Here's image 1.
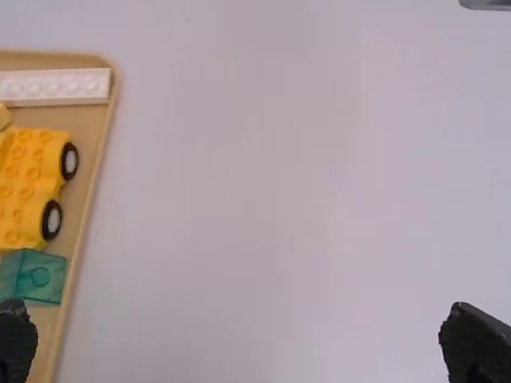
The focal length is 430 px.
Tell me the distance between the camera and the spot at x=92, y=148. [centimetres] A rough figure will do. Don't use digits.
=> Thirty-three centimetres.
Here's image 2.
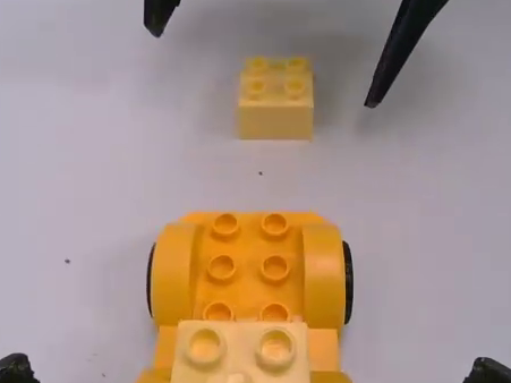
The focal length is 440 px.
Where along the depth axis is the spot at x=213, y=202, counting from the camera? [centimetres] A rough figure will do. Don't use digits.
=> Eighteen centimetres.
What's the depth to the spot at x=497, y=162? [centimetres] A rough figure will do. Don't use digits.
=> Nineteen centimetres.
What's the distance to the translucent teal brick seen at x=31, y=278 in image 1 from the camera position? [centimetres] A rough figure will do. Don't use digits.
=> Twenty-seven centimetres.
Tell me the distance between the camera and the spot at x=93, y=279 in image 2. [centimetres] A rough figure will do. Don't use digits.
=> Sixteen centimetres.
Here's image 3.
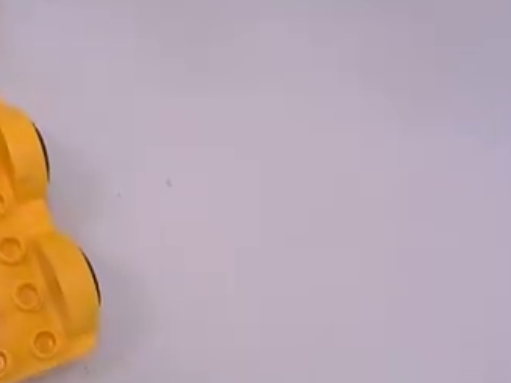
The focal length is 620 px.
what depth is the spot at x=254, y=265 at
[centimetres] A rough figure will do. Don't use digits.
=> Twenty-six centimetres.
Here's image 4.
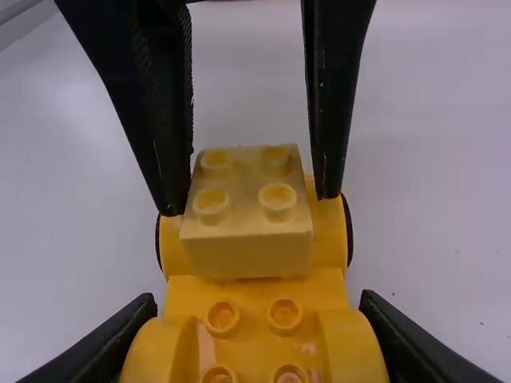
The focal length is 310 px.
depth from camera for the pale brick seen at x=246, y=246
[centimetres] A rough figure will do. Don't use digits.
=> Eight centimetres.
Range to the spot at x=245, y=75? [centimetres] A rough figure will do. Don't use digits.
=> Twenty-two centimetres.
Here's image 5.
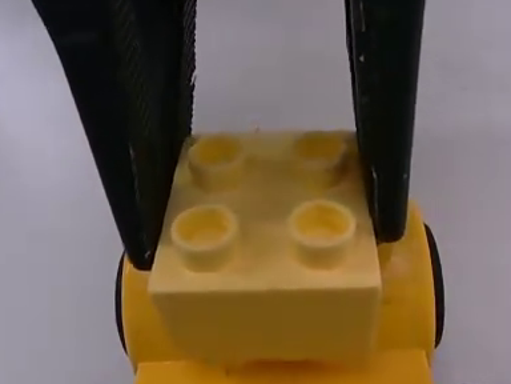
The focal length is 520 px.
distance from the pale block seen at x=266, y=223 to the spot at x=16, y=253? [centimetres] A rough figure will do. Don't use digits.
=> Nine centimetres.
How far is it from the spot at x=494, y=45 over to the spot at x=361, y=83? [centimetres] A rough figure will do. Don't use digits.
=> Fifteen centimetres.
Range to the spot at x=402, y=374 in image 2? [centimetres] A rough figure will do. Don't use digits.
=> Thirteen centimetres.
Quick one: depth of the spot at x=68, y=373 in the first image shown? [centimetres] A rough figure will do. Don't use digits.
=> Twenty-seven centimetres.
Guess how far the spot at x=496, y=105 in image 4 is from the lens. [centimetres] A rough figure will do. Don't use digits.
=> Eighteen centimetres.
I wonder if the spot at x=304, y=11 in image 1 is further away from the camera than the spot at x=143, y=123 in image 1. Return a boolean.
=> True
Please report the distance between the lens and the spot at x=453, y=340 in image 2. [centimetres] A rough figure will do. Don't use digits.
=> Fourteen centimetres.
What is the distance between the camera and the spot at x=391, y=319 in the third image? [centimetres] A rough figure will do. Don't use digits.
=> Twenty-nine centimetres.
